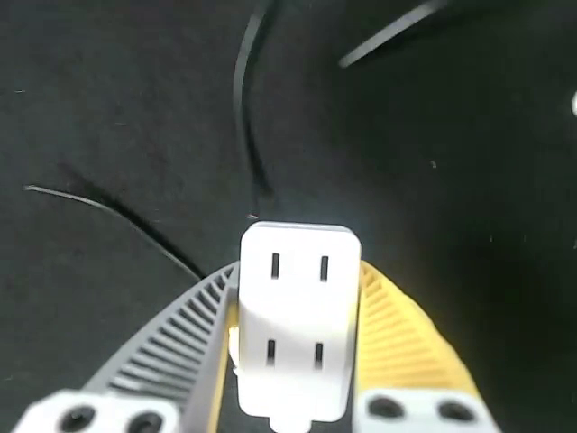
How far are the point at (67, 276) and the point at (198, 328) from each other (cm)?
Looks like 18.3 centimetres.
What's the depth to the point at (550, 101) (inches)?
Roughly 8.2 inches from the viewpoint.
